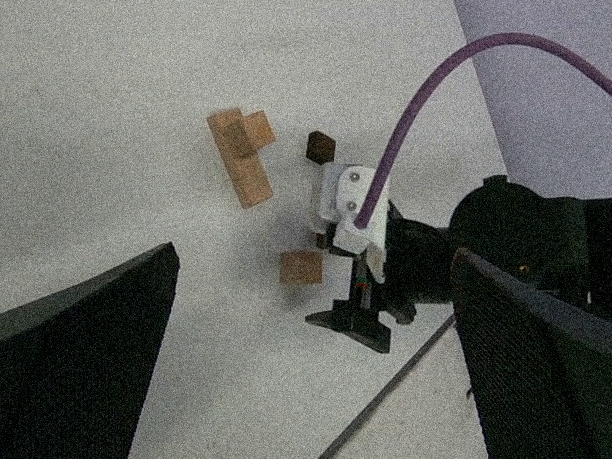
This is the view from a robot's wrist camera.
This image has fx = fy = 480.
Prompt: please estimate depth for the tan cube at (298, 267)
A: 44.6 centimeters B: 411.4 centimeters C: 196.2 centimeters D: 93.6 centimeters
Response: A

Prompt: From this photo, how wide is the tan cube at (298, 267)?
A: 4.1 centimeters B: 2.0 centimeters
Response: A

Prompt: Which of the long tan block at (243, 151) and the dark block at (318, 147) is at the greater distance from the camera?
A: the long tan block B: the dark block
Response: B

